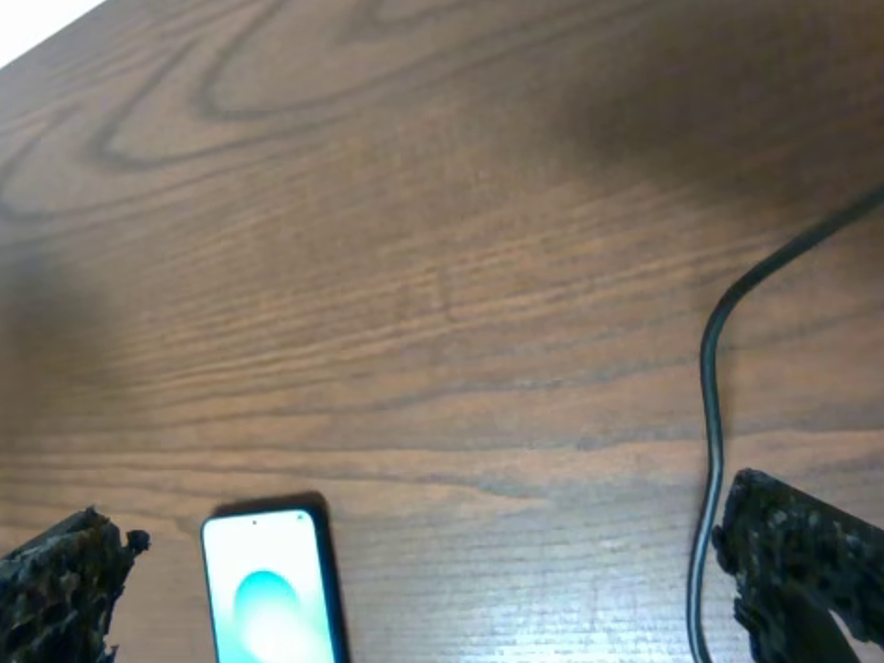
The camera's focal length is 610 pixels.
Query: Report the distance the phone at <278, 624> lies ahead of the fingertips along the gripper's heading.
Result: Approximately 135 mm.
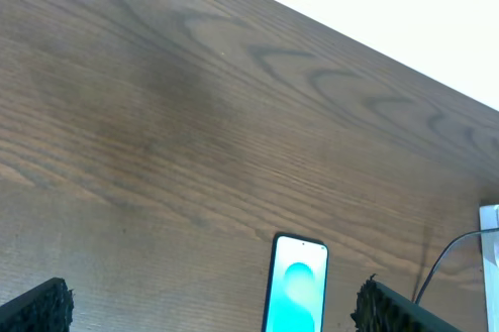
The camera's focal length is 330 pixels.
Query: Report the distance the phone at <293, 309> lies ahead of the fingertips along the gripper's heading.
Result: Approximately 205 mm.
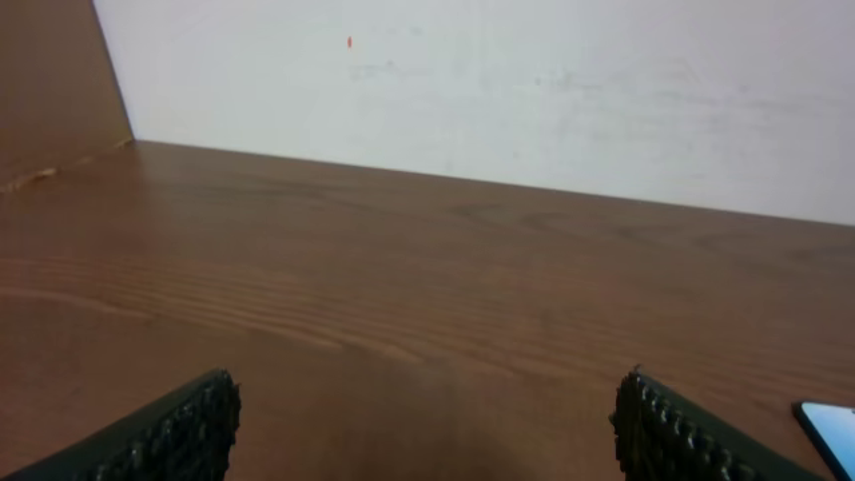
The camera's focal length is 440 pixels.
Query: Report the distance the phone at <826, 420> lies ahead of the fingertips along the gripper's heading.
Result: Approximately 139 mm.
